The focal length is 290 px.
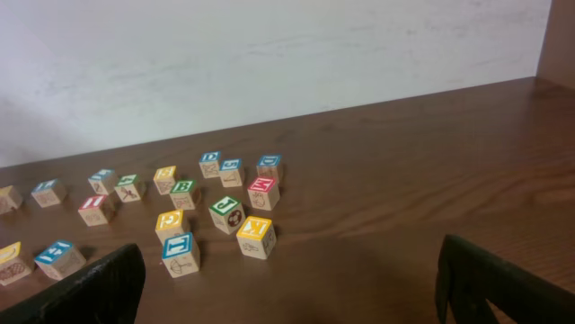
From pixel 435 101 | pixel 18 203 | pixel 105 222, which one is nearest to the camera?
pixel 105 222

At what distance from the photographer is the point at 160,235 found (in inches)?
13.10

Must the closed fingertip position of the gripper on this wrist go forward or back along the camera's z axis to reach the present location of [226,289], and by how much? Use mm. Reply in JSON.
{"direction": "forward", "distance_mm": 191}

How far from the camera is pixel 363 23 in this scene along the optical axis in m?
0.54

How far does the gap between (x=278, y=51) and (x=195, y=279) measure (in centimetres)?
42.3

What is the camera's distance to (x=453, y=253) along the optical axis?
0.09 m

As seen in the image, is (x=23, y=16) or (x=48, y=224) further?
(x=23, y=16)

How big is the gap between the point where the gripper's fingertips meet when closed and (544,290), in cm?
6.5

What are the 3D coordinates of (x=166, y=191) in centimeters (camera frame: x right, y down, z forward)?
(-17.8, 4.6, 44.0)

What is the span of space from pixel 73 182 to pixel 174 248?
0.36 metres

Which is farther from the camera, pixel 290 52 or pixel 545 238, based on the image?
pixel 290 52

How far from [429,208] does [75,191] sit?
55.0 centimetres

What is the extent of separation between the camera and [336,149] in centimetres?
48.1

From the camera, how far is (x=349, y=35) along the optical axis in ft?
1.79

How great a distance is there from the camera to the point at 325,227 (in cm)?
33.6

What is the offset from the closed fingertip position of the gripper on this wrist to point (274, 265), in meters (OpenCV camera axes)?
(-0.010, 0.073, 0.206)

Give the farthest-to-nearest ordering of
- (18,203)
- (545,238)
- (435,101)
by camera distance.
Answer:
1. (435,101)
2. (18,203)
3. (545,238)

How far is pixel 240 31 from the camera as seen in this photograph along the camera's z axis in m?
0.53

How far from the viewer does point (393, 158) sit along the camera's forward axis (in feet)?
1.42

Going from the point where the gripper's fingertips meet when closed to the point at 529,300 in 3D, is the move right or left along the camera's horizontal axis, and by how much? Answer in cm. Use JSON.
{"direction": "right", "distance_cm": 5.0}

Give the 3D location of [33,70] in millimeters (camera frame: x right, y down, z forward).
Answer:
(-470, -169, 541)

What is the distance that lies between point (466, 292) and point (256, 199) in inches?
11.99

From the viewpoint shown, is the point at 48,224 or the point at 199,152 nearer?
the point at 48,224

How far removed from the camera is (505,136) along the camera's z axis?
0.44 meters

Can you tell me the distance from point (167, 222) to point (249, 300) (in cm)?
13.6

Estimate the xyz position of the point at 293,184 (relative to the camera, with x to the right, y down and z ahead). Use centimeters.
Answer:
(1.2, 3.4, 41.5)

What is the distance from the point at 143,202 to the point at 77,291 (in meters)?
0.41
